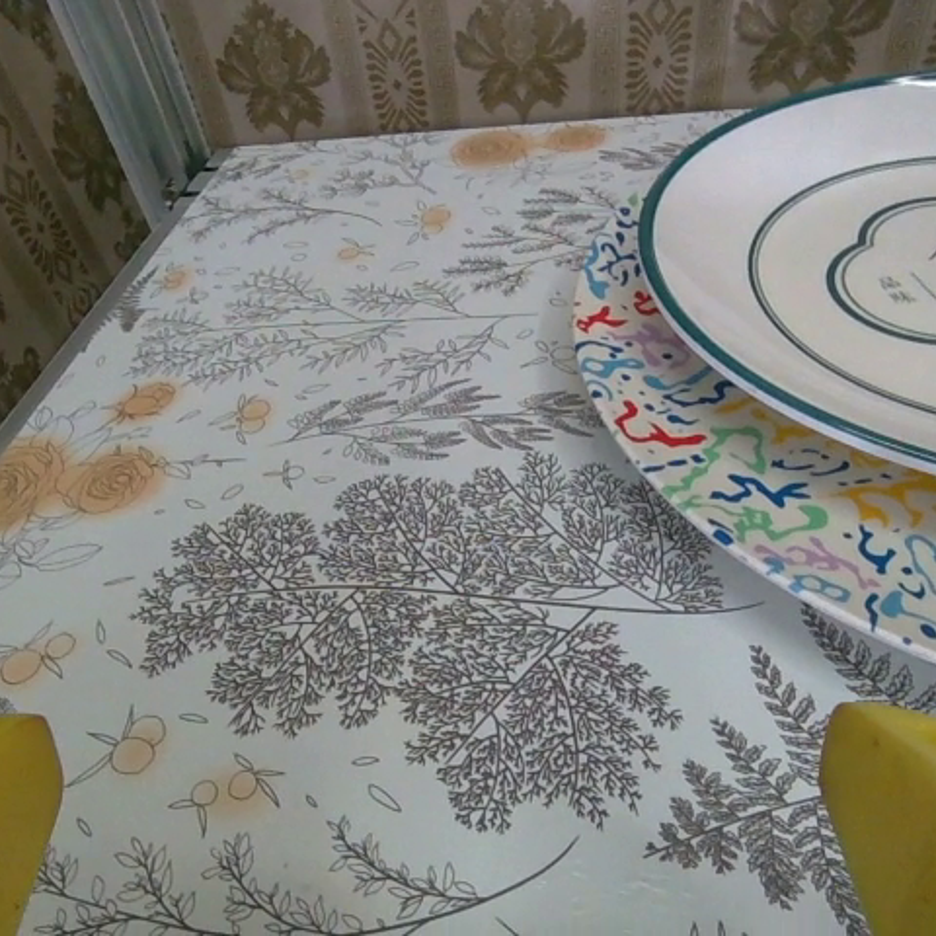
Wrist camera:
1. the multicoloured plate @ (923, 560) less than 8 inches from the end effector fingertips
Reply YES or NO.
YES
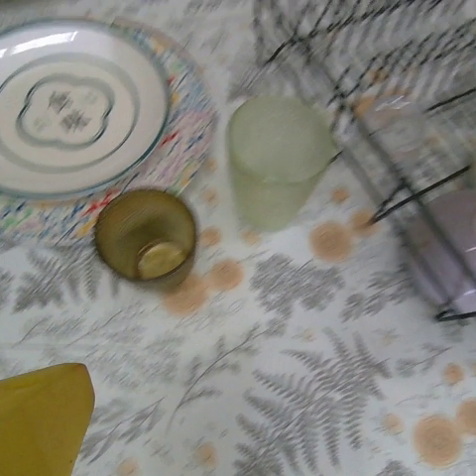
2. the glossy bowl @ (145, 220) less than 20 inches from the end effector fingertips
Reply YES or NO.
YES
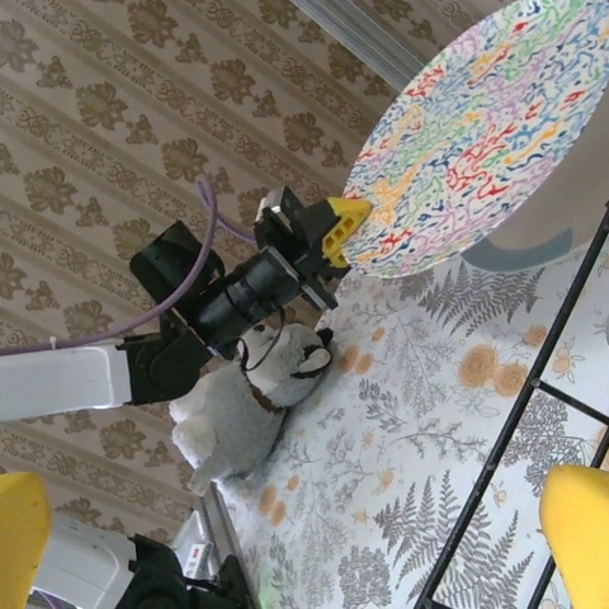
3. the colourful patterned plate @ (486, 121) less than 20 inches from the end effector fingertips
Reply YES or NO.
YES
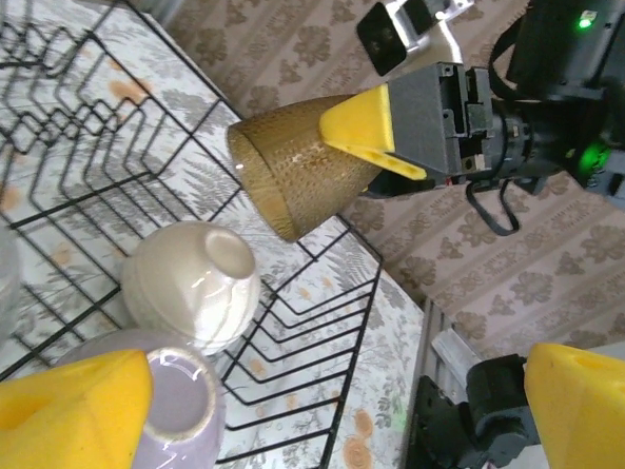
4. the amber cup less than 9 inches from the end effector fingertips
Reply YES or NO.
YES
